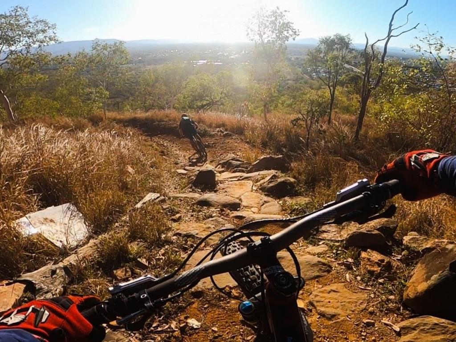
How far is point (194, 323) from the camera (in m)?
2.463
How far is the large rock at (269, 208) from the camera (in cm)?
487.1
